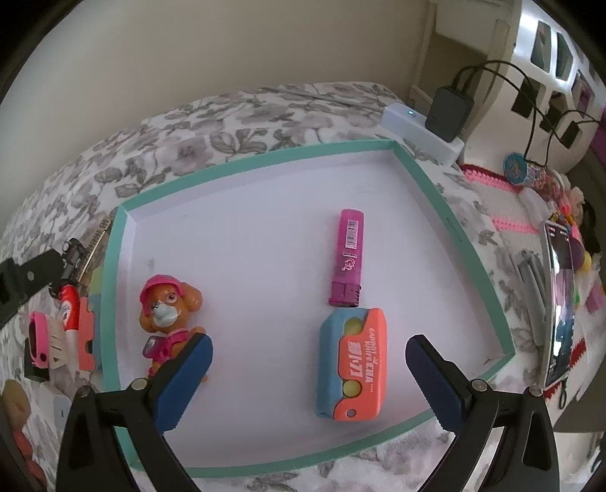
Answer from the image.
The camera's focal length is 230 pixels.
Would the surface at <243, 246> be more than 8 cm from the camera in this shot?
yes
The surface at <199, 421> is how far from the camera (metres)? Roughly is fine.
0.12 m
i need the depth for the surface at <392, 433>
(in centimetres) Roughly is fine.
10 cm
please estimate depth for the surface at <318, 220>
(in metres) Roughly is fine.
0.19 m
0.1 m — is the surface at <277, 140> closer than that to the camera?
no
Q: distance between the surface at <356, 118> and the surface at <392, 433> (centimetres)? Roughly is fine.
35 cm
